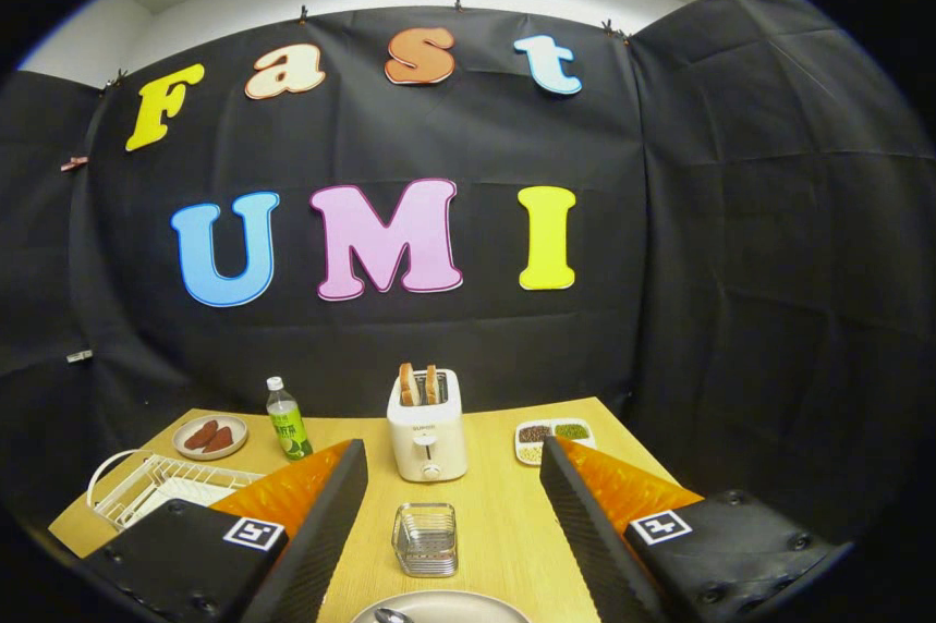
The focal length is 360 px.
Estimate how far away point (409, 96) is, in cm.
76.2
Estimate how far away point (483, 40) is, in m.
0.756
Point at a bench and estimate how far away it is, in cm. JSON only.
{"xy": [511, 541], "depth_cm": 40.1}
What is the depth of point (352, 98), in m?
0.737
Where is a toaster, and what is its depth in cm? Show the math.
Pixel: (426, 426)
Edge pixels: (390, 430), (461, 422)
Apparent size = sqrt((461 - 390)^2 + (430 - 422)^2) = 71 px
Actual size ≈ 11.3 cm
Depth = focal length * actual size / apparent size = 360 * 11.3 / 71 = 57.3 cm
